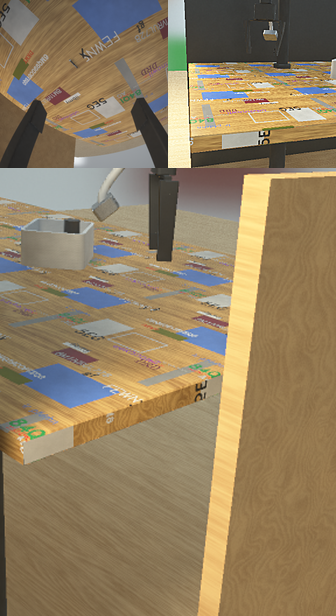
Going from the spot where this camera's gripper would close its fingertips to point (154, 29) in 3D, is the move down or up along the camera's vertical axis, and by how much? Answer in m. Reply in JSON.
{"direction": "up", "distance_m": 0.115}

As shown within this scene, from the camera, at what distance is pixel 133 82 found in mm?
187

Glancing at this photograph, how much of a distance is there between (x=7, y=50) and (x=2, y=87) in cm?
13.3

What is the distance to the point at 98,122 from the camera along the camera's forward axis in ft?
0.974

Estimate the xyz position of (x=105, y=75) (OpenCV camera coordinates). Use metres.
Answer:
(0.040, -0.016, 0.181)

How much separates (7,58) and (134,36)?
250 millimetres

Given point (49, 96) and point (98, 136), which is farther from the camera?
point (98, 136)

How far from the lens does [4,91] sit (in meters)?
0.232

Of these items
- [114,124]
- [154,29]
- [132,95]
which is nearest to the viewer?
[154,29]

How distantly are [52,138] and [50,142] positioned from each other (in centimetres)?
3.7

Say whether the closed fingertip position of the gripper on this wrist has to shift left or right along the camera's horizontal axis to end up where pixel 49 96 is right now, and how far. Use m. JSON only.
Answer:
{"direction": "left", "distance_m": 0.088}

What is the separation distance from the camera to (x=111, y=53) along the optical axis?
0.151 metres

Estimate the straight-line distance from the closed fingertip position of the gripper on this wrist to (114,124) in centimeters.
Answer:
25.0

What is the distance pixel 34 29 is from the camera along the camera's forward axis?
129mm

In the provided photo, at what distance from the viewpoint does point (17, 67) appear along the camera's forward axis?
0.580ft

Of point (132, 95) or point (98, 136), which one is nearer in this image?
point (132, 95)

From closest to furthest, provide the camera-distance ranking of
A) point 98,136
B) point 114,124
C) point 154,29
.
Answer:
1. point 154,29
2. point 114,124
3. point 98,136

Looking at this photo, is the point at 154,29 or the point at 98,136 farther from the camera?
the point at 98,136

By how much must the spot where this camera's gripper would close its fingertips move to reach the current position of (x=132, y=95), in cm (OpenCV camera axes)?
(10.9, 0.1, 10.9)

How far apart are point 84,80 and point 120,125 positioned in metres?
0.233

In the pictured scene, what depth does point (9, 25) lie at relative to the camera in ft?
0.390

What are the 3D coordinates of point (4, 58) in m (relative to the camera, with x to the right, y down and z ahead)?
(-0.178, -0.056, 0.163)

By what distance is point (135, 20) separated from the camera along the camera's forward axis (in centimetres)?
11.2

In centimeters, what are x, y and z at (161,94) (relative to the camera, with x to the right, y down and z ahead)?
(20.8, 2.9, 20.6)

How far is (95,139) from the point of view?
403 millimetres

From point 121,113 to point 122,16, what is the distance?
0.238 metres

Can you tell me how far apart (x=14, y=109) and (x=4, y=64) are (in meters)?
0.409
